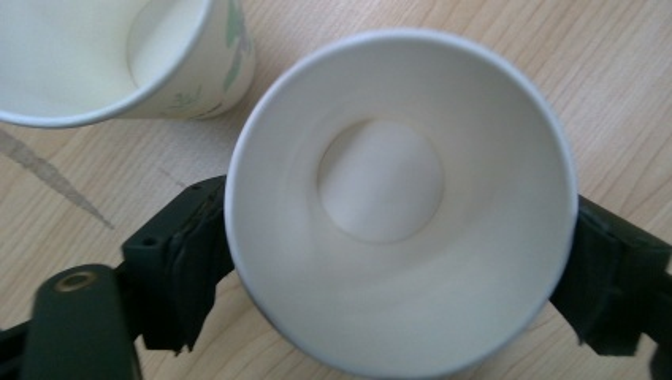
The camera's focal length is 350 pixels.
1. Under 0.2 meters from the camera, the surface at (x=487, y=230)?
Yep
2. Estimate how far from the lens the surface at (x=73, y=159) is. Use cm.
Approximately 15.0 centimeters
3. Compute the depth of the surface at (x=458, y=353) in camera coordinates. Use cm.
Approximately 7.1 centimeters
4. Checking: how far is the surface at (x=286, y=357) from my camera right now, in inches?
Approximately 6.3 inches
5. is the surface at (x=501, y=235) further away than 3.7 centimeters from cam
Yep
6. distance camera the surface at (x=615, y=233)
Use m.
Approximately 0.064 meters
